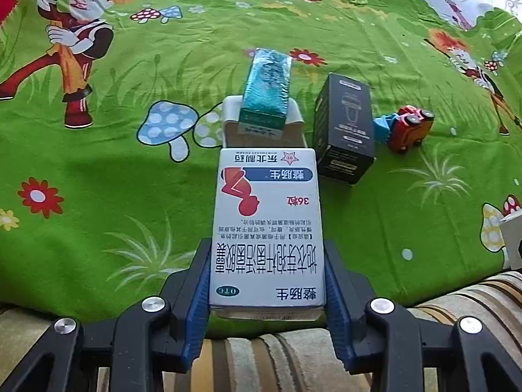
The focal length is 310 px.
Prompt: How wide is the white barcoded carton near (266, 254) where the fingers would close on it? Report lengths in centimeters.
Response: 3.9 cm

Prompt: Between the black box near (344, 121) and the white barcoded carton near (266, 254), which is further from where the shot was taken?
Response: The black box

